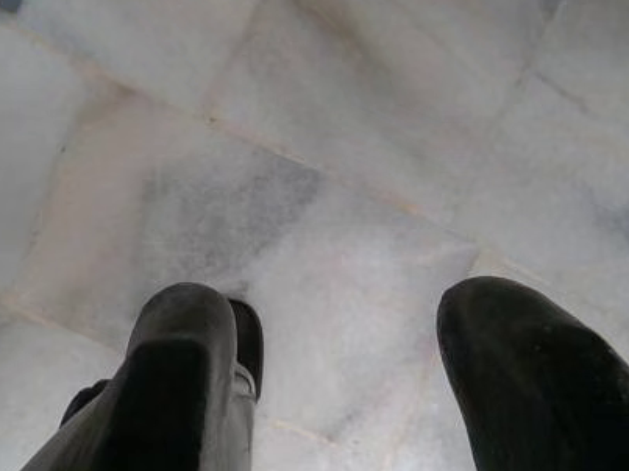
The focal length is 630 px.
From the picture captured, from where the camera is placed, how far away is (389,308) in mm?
649

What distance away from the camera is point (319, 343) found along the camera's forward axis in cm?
63.6

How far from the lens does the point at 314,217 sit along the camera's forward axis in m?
0.645

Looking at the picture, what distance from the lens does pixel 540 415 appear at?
0.069 m

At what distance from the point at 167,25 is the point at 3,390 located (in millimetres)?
401

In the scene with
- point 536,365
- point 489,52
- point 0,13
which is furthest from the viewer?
point 489,52

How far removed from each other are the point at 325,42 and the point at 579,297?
370 mm

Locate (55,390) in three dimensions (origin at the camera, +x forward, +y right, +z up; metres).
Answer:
(0.595, -0.258, -0.155)

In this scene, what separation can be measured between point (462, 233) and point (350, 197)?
0.398 feet

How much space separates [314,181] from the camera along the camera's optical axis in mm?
647

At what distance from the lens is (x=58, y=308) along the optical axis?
0.601 metres

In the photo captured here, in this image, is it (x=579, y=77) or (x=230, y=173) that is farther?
(x=579, y=77)

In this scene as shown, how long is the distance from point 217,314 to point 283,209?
1.796 ft

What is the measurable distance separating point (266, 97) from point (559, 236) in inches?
13.15

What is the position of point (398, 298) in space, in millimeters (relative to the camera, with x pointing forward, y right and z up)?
(651, 84, -65)

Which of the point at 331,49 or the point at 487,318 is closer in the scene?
the point at 487,318

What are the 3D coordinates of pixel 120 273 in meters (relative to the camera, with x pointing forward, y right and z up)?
(0.612, -0.193, -0.038)

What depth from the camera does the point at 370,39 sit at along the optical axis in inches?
26.16

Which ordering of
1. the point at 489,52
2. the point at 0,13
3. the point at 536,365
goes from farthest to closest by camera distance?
the point at 489,52, the point at 0,13, the point at 536,365

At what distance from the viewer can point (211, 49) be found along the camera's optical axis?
0.638m

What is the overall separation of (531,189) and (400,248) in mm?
151

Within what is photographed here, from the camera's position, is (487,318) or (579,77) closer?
(487,318)

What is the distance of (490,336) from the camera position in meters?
0.086
